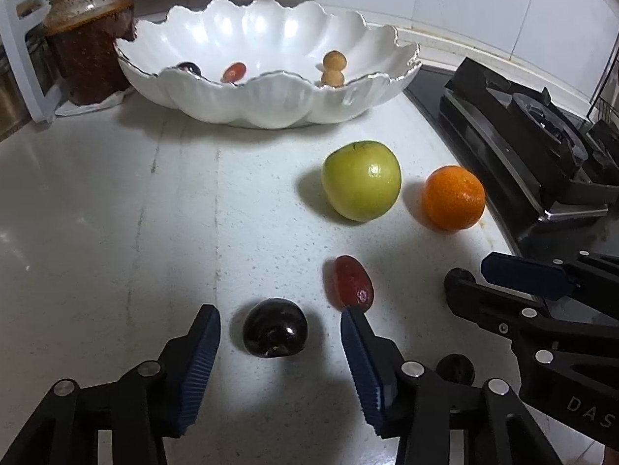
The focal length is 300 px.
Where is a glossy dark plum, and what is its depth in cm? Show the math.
Location: (275, 335)
Edges: (242, 330), (307, 325)
Size in the image = sqrt((307 - 242)^2 + (330 - 325)^2) = 65 px
Actual size ≈ 2.8 cm
Distance = focal length * actual size / size in the image = 300 * 2.8 / 65 = 12.9 cm
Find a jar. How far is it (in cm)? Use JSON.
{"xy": [88, 43], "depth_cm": 20.3}
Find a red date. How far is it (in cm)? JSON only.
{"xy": [351, 282], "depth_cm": 14.4}
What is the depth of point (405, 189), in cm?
20.5
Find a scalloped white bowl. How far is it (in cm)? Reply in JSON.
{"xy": [278, 107], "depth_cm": 17.7}
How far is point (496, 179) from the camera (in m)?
0.217
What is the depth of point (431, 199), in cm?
17.4
